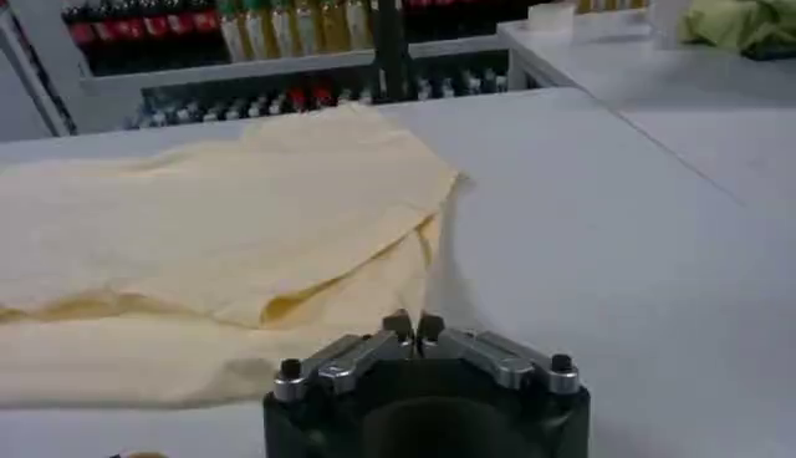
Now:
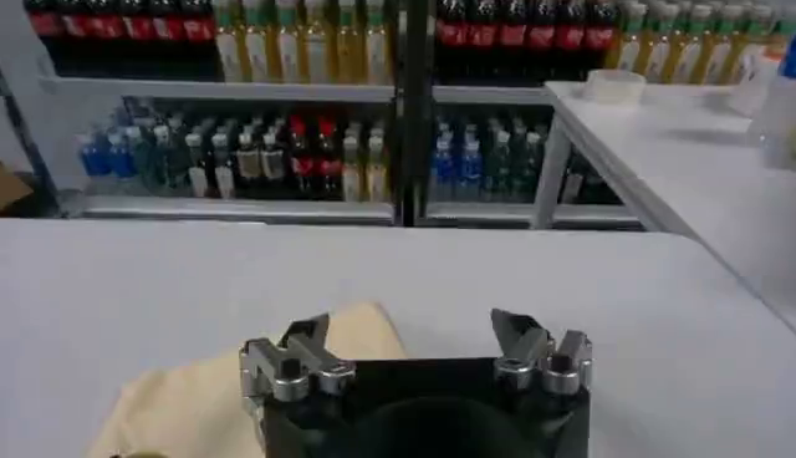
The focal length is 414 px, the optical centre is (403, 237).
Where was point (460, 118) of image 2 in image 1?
[437, 75]
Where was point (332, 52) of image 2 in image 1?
[319, 28]
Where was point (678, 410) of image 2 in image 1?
[532, 149]
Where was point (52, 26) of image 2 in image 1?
[87, 34]
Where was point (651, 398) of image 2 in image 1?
[518, 147]
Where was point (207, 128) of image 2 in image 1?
[220, 108]
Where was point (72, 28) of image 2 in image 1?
[103, 33]
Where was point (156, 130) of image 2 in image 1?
[178, 113]
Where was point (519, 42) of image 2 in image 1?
out of view
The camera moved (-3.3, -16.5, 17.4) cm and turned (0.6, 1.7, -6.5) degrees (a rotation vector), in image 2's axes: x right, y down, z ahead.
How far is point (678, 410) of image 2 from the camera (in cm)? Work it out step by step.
In image 1: (532, 149)
Lens distortion: small
Without the rotation = (532, 149) rotated by (-0.6, -1.7, 6.5) degrees = (527, 169)
Disparity in y = 169 - 410 = -241 px
Pixels from centre = 169 - 237 = -68 px
Depth = (focal length × move down - pixels from centre × move ahead) / disparity = (414 × (-16.5) - (-68) × 17.4) / (-241) = (-6831 - (-1183.2)) / (-241) = -5647.8 / (-241) = 23.4 cm
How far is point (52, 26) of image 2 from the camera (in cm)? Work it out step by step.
In image 1: (87, 34)
Lens distortion: small
Without the rotation = (87, 34) rotated by (-0.6, -1.7, 6.5) degrees = (94, -1)
Disparity in x = 94 - 52 = 42 px
Pixels from centre = 94 - 403 = -309 px
Depth = (focal length × move right - pixels from centre × move ahead) / disparity = (414 × (-3.3) - (-309) × 17.4) / 42 = (-1366.2 - (-5376.6)) / 42 = 4010.4 / 42 = 95.5 cm
